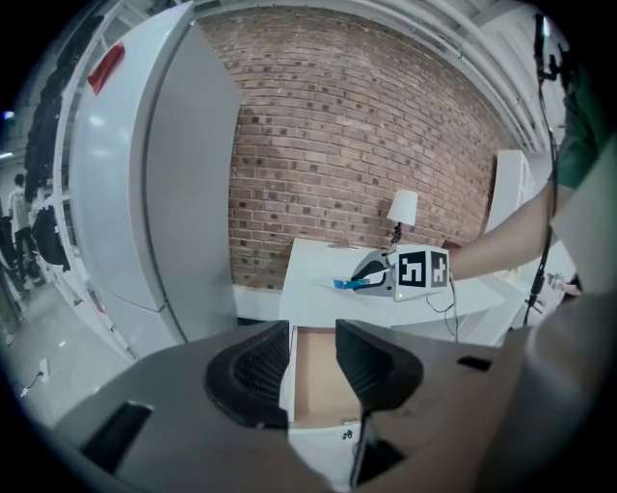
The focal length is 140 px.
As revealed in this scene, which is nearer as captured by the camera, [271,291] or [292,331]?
[292,331]

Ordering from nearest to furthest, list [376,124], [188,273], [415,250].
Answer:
[415,250] → [188,273] → [376,124]

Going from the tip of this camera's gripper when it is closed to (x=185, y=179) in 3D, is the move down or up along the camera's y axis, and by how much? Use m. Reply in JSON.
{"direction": "up", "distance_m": 0.265}

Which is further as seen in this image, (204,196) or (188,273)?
(204,196)

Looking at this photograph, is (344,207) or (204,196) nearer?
(204,196)

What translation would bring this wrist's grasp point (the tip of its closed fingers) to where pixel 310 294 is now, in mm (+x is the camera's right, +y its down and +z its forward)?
(-6, 81, 288)

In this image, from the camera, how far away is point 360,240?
0.886 meters

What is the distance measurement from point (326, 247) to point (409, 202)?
0.509 meters

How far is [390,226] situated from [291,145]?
2.523 ft

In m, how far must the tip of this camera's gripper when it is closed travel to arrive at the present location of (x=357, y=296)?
0.353

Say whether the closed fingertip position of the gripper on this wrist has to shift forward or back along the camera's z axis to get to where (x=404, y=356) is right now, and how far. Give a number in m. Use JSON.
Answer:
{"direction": "back", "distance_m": 0.071}

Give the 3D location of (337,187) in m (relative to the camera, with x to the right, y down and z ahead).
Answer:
(0.155, -0.335, 0.768)

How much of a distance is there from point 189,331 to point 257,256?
1.836 feet

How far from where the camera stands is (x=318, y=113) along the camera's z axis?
0.614 meters

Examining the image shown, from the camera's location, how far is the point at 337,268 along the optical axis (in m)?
0.577

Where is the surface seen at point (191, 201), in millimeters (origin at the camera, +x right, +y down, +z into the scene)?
(-403, -154, 399)

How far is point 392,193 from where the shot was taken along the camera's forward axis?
2.595ft

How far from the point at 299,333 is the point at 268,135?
95.3 cm

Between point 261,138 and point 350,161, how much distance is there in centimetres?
49.9

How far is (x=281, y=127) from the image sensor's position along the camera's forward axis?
2.078 ft

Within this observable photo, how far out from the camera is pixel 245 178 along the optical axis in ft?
2.356

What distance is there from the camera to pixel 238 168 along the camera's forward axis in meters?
0.695

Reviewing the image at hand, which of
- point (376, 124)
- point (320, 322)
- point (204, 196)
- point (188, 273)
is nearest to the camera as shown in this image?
point (320, 322)

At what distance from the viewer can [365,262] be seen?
0.312 m

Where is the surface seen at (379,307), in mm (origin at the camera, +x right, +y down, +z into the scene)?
(199, 175, 376)

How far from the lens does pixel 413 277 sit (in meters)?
0.187

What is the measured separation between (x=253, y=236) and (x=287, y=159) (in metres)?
0.484
